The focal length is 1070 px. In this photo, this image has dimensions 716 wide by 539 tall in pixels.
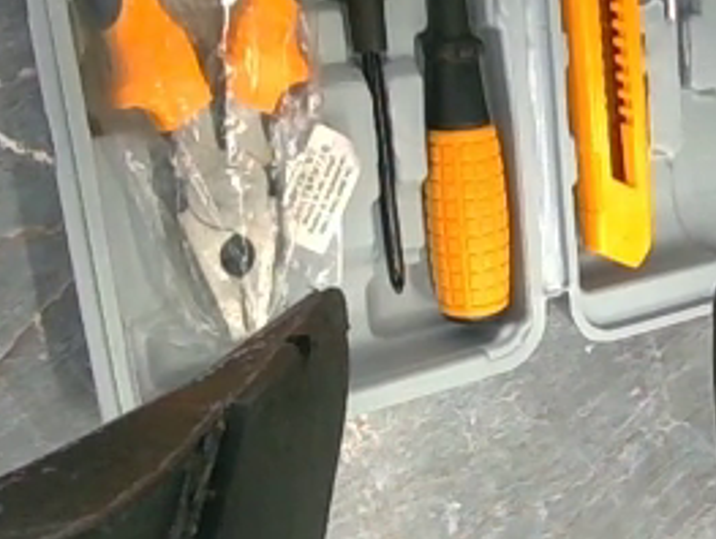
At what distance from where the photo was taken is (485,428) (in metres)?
0.33

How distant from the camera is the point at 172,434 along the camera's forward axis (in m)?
0.10

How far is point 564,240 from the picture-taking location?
29.8cm

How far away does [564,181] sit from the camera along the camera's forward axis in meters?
0.29

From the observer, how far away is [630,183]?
0.30 metres

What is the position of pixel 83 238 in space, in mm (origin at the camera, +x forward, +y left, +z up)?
(262, 62, 8)

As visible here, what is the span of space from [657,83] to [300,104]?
110mm

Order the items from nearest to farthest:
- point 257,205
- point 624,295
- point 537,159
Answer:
point 257,205
point 537,159
point 624,295

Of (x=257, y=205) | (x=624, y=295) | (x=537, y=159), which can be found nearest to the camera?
(x=257, y=205)

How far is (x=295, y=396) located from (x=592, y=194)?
0.20 metres

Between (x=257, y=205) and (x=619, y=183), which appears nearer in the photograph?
(x=257, y=205)

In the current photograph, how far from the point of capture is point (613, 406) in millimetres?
350

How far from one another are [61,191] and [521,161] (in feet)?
0.38

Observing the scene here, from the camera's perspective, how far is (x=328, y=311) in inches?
5.58

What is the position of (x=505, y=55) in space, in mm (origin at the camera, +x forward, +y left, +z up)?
(280, -39, 57)

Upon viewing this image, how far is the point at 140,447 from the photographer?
0.10 metres

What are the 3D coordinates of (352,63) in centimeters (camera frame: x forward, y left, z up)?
(27.7, 0.1, 5.3)

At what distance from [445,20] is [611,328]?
105mm

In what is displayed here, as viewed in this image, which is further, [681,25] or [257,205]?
[681,25]

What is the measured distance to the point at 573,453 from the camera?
34.8 cm

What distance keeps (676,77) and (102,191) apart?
16.4 centimetres

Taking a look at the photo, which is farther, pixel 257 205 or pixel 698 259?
pixel 698 259

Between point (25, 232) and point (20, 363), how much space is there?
1.30 inches
